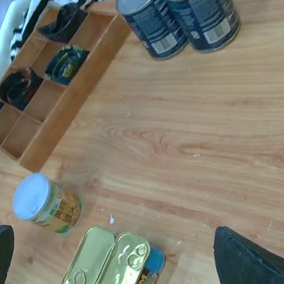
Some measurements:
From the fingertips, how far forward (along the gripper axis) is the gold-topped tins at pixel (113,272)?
About 11.5 cm.
